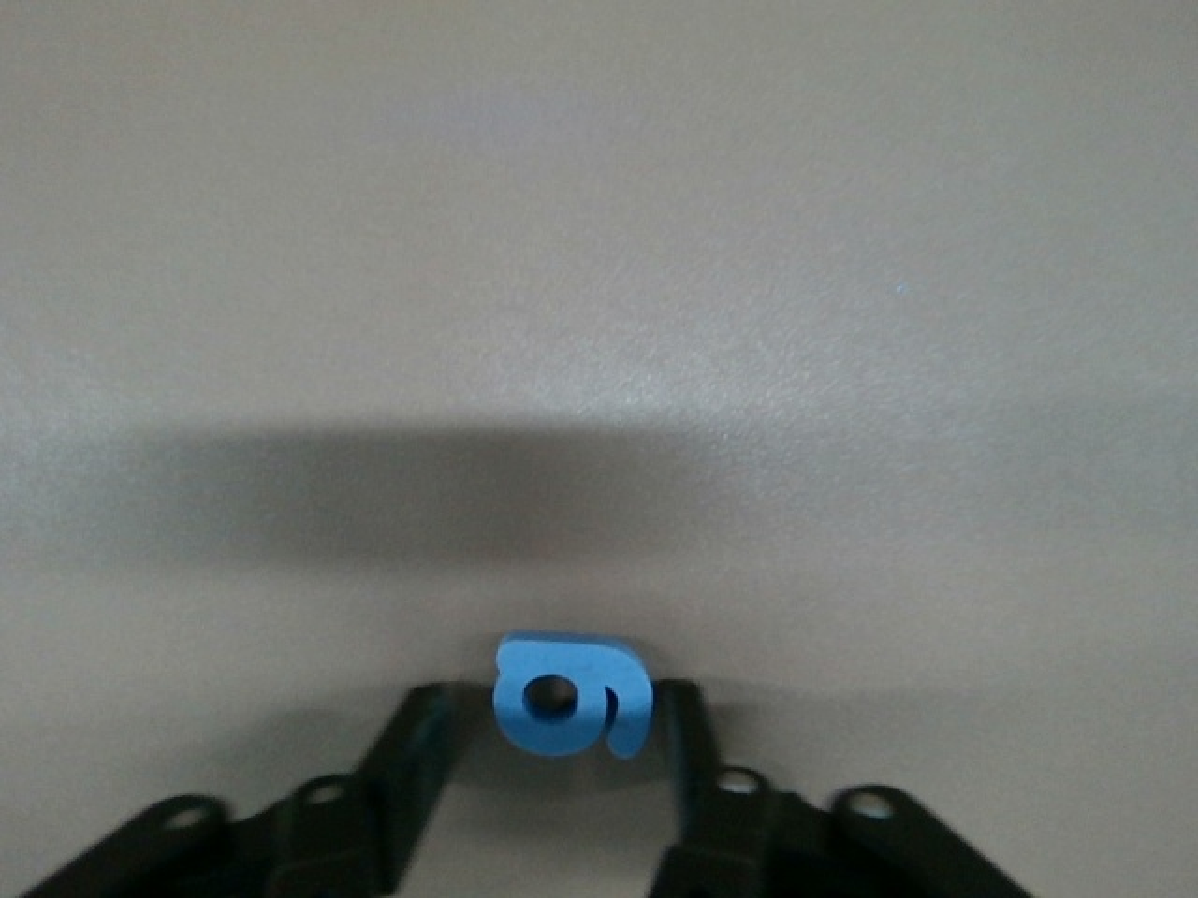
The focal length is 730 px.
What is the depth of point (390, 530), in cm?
15.5
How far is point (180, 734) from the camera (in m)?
0.154
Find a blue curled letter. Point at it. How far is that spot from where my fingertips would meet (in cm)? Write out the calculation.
Where the fingertips would meet: pixel (555, 715), depth ≈ 16.4 cm
Blue curled letter: pixel (609, 678), depth ≈ 14.7 cm
Forward = object depth − fingertip depth = 14.7 − 16.4 = -1.7 cm
Right of the fingertips ≈ 1.2 cm
Down from the fingertips ≈ -1.4 cm
Distance = √(forward² + right² + down²) = √((-1.7)² + 1.2² + (-1.4)²) = 2.5 cm
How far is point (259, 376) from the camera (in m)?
0.154
